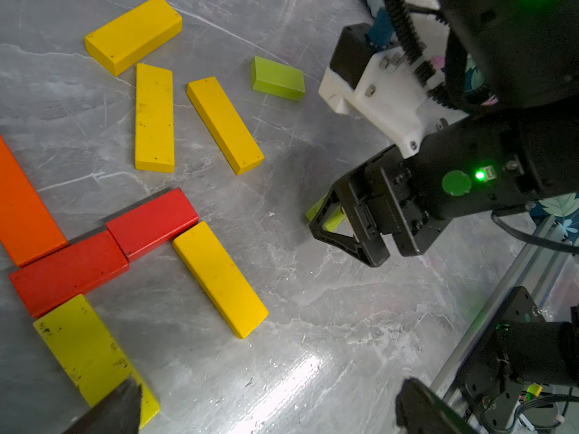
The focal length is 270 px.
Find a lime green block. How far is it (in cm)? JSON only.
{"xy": [278, 78], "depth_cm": 29.6}
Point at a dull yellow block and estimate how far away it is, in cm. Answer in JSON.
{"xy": [88, 355], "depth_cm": 16.7}
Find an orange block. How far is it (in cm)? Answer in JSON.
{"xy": [4, 194], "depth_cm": 17.2}
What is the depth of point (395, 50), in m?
0.17
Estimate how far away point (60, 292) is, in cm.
17.0
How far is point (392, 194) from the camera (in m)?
0.18
